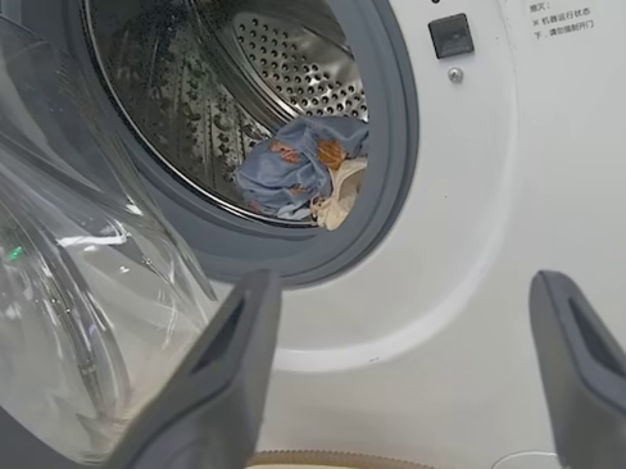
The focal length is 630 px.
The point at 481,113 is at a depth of 13 inches.
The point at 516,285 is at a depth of 15 inches.
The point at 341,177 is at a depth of 20 inches.
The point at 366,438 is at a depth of 21 inches.
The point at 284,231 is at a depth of 21 inches.
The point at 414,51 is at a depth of 13 inches.
